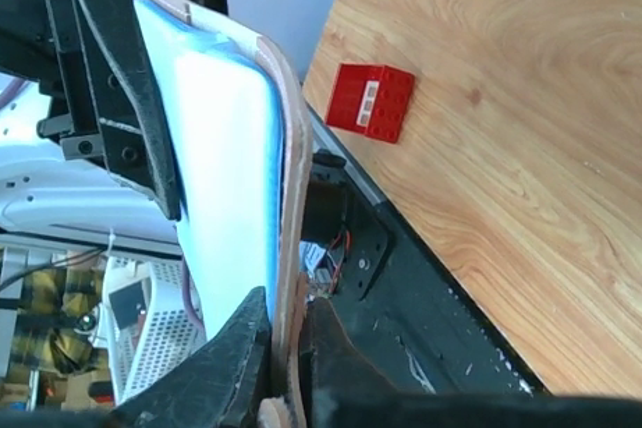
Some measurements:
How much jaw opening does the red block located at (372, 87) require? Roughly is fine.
Looks like 6 centimeters.

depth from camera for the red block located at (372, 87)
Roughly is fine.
It's roughly 54 centimeters from the lens.

